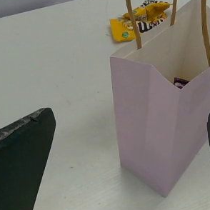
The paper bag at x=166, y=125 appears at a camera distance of 27 centimetres.
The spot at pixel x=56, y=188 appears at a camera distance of 41 centimetres.
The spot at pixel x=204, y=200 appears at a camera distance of 37 centimetres.
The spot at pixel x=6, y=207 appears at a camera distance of 11 centimetres.
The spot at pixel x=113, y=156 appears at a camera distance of 43 centimetres.
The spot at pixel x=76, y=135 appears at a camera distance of 46 centimetres.
